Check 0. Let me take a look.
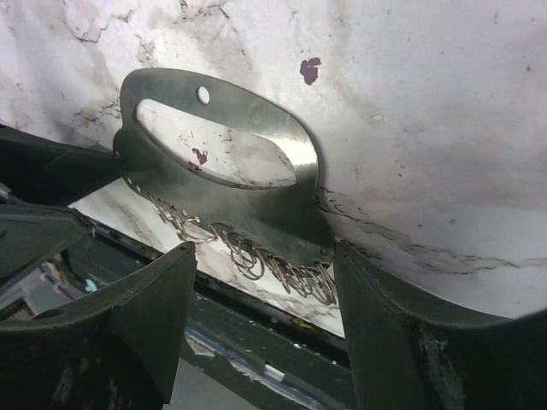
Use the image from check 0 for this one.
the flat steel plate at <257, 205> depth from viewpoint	167 millimetres
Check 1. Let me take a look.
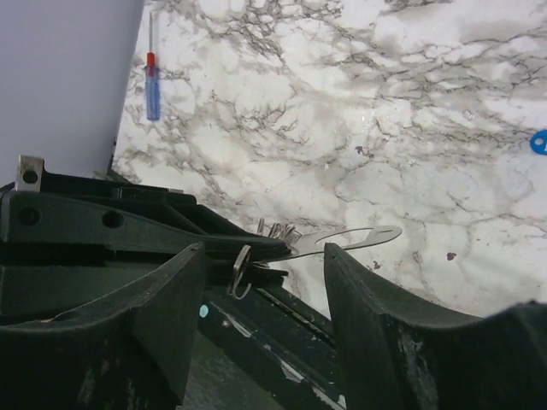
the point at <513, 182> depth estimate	307 millimetres
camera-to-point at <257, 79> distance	477 millimetres
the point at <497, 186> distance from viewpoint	314 millimetres
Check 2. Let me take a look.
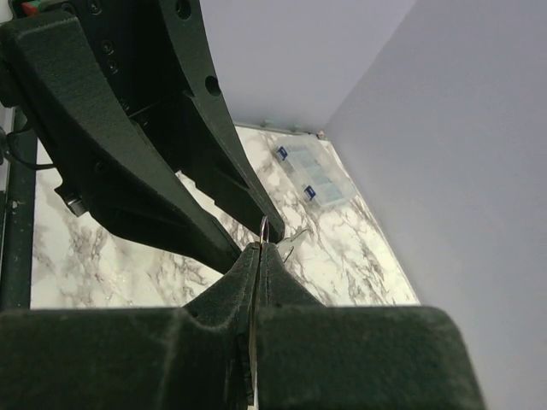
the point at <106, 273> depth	471 millimetres
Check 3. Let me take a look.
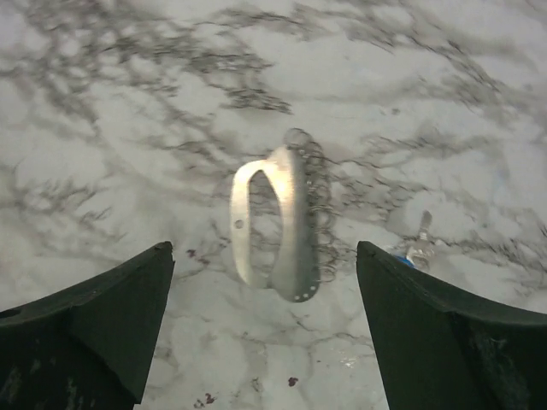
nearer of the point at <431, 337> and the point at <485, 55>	the point at <431, 337>
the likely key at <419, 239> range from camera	313 millimetres
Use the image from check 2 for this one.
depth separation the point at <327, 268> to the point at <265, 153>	131 millimetres
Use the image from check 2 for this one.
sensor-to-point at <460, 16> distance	680 millimetres
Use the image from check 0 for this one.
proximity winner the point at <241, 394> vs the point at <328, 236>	the point at <328, 236>
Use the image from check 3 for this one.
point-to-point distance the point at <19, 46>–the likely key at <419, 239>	474 millimetres
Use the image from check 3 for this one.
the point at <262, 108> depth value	341 millimetres
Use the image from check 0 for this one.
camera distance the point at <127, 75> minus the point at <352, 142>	49 millimetres
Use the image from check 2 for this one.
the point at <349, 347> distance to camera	30 millimetres
